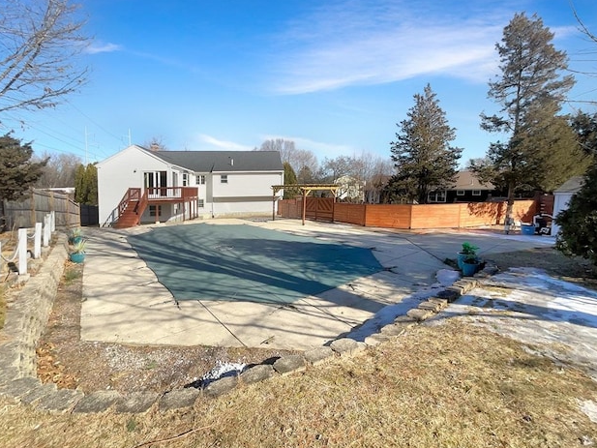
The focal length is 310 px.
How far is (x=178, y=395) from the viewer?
2454mm

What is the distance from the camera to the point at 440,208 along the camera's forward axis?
1858 centimetres

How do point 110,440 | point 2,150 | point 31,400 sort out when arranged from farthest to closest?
point 2,150 → point 31,400 → point 110,440

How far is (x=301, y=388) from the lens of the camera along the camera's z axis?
8.54ft

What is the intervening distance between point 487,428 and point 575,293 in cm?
481

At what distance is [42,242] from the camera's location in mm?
9343

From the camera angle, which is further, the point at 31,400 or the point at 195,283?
the point at 195,283

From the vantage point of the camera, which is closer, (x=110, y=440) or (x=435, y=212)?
(x=110, y=440)

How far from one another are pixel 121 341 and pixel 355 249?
27.5 ft

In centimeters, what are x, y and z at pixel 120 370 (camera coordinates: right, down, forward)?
(-205, 168, 360)

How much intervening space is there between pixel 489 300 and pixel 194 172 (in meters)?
26.0

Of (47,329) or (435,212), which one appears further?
(435,212)

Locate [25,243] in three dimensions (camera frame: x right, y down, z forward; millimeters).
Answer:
(-4972, 355, 5716)

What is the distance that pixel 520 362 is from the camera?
309 centimetres

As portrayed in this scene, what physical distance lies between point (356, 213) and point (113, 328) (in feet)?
54.7

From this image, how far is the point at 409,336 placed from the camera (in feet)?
12.2

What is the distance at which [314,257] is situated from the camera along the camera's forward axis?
9.76 meters

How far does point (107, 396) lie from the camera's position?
95.1 inches

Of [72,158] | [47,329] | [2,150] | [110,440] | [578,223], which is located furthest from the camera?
[72,158]

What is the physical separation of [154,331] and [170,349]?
703 millimetres

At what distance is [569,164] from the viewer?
1829cm

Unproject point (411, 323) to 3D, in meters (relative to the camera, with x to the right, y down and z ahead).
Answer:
(1.48, 1.30, 4.10)

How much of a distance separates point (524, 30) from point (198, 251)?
2286 centimetres
